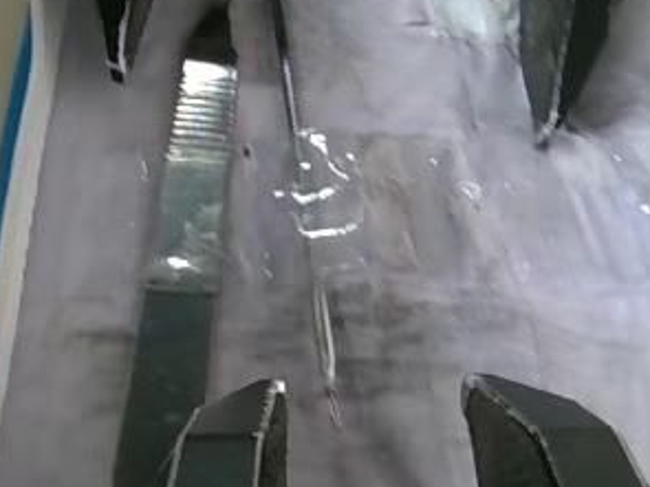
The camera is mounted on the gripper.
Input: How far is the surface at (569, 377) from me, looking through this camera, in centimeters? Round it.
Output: 13 centimeters.
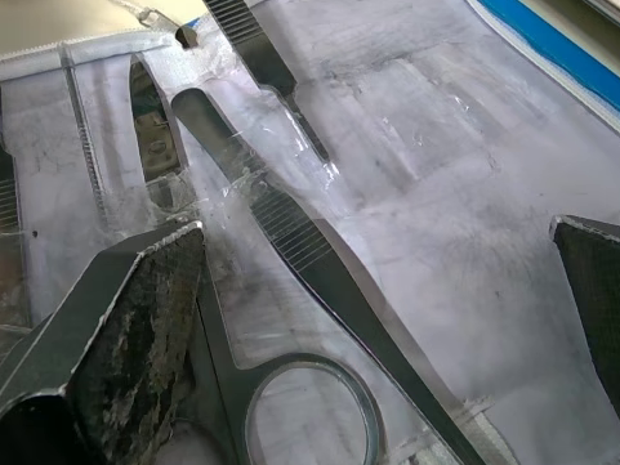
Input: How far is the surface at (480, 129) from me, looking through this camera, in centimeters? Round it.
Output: 12 centimeters.
